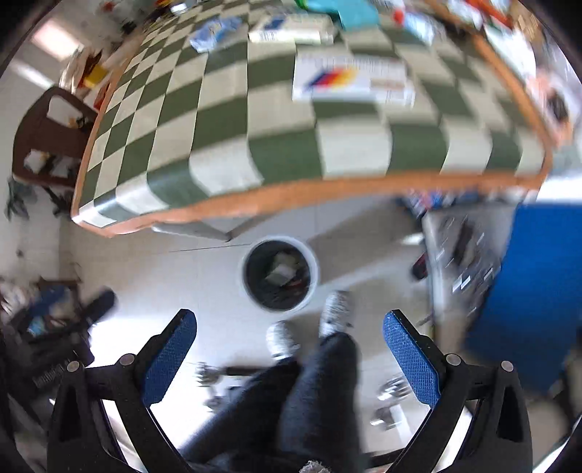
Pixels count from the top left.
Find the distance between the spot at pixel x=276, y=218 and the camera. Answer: Approximately 972 millimeters.
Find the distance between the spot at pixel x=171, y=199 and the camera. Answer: Approximately 280 millimeters.
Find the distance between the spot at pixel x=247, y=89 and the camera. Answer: Approximately 240 millimeters.
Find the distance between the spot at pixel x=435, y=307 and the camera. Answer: Approximately 455 millimeters.
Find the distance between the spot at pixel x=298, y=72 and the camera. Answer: Approximately 227 millimeters.
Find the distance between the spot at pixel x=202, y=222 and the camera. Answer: Approximately 749 millimeters.
